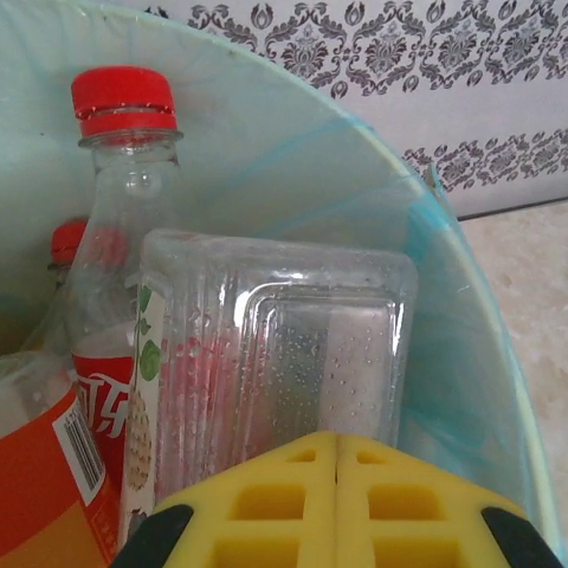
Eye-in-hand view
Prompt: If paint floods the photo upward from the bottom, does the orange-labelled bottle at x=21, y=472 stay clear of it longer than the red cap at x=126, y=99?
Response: no

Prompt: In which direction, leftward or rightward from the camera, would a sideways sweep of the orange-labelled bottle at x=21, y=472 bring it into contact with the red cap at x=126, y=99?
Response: rightward

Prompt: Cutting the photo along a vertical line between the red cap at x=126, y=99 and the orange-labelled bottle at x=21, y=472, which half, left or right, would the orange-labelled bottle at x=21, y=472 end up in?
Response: left

